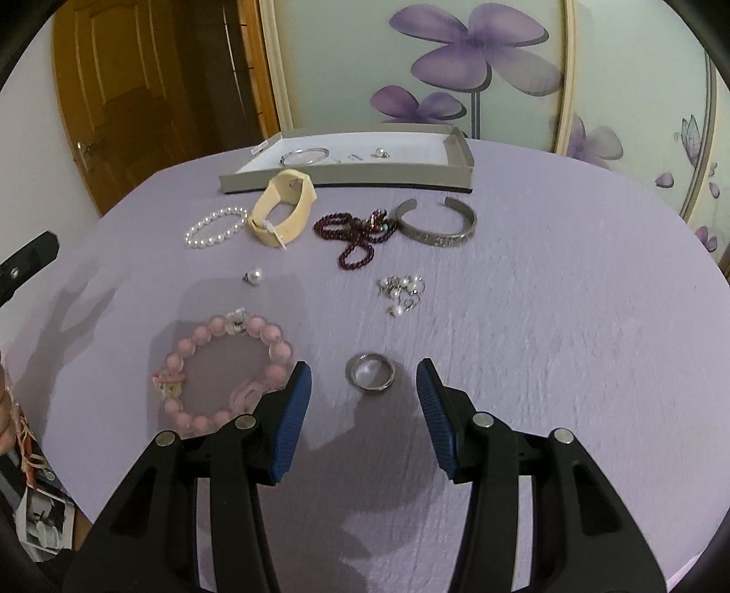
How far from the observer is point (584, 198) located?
257mm

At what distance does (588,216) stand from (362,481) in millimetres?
328

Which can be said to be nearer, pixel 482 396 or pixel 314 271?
pixel 482 396

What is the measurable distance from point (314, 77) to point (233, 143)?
5.415ft

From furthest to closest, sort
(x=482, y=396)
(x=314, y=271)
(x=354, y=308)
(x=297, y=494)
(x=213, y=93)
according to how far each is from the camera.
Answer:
1. (x=213, y=93)
2. (x=314, y=271)
3. (x=354, y=308)
4. (x=482, y=396)
5. (x=297, y=494)

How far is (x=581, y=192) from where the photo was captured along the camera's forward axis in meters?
0.268

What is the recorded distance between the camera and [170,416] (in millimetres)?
124

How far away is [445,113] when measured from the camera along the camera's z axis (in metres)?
0.633

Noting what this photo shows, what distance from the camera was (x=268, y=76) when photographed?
592 millimetres

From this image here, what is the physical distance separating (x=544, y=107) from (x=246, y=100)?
2.409 metres

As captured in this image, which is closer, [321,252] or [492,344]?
[492,344]

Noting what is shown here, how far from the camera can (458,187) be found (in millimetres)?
257

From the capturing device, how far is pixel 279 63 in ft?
1.852

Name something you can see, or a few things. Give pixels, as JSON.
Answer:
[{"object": "silver ring", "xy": [370, 372]}]

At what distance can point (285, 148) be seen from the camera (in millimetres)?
406

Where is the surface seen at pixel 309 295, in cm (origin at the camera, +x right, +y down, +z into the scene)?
(-3.5, 0.0, 18.0)

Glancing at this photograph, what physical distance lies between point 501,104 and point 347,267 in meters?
0.742

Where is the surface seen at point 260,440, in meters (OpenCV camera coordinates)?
(-0.030, 0.043, 0.072)
